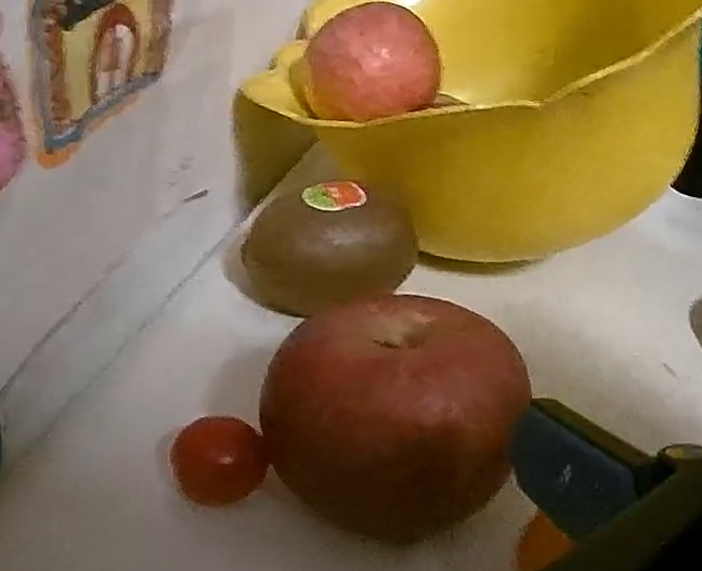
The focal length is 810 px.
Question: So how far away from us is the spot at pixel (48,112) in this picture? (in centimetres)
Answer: Its depth is about 18.7 cm.

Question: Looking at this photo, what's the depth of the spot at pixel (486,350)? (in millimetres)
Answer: I'd say 206 mm.

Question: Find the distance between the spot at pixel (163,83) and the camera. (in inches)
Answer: Depth: 10.0 in.

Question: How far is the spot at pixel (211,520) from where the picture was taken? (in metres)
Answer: It's roughly 0.209 m from the lens.

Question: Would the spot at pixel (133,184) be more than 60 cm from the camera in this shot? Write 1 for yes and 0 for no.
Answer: 0

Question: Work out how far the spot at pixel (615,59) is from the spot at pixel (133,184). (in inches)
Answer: Roughly 10.1 in in a straight line.

